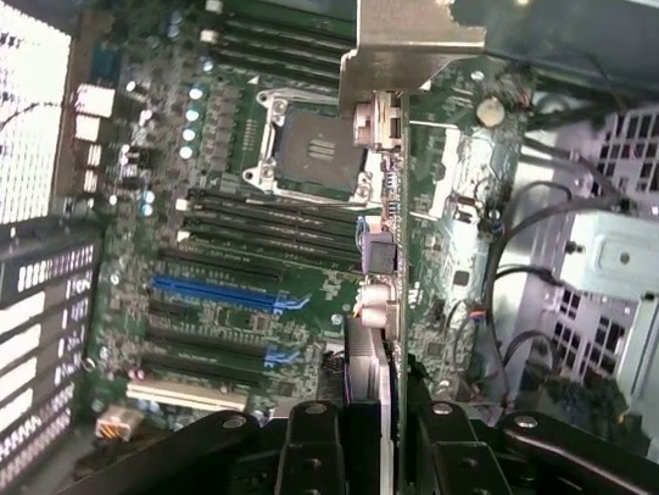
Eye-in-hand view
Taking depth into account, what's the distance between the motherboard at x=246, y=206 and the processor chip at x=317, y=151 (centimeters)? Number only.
6.4

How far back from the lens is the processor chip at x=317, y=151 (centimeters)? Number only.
34.2

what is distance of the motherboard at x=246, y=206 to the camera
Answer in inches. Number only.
13.6

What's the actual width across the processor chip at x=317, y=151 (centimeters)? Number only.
6.0

